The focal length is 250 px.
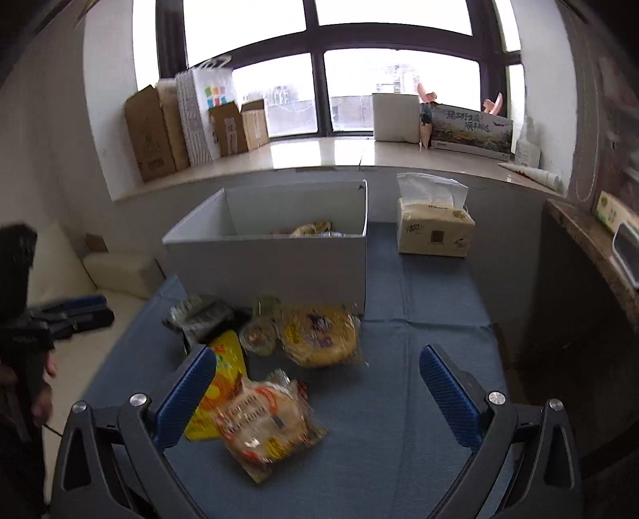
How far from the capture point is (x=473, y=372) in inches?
9.00

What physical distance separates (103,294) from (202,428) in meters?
1.144

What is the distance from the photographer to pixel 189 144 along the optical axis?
75.1 centimetres

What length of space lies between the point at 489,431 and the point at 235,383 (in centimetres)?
25.2

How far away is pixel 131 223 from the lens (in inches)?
28.55

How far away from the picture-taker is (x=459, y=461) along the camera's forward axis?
0.155 metres

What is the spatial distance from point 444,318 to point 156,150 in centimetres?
103.9

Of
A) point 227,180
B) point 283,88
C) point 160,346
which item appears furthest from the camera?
point 283,88

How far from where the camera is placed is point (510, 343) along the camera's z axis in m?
0.663

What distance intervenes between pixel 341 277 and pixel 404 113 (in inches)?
27.44

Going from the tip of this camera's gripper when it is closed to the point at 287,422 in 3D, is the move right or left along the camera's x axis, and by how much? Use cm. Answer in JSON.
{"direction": "left", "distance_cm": 2.6}

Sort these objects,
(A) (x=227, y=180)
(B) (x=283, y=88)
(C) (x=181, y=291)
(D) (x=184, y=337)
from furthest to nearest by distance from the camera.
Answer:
(B) (x=283, y=88) > (A) (x=227, y=180) > (C) (x=181, y=291) > (D) (x=184, y=337)

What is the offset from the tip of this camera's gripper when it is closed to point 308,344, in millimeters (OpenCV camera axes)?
(-8, 35, 125)

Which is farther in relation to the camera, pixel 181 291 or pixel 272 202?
pixel 272 202

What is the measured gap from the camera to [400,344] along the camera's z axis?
0.279 meters

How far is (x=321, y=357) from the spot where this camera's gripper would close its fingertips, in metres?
0.125

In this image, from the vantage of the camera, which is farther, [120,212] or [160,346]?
[120,212]

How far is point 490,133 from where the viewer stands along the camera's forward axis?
53.8cm

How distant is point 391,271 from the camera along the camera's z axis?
39.0 cm

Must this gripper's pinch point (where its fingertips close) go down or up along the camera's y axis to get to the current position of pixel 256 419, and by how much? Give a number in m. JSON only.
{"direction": "down", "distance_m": 0.094}

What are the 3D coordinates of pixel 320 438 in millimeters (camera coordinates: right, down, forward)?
(5, 156, 200)

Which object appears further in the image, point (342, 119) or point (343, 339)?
point (342, 119)

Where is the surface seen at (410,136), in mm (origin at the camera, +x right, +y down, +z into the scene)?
(322, -474, 689)

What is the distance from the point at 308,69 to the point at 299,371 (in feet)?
3.576

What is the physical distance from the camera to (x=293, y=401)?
0.213 m

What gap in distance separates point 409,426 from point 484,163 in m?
0.675

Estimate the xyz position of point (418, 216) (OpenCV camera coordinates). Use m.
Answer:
(0.172, -0.098, 0.374)
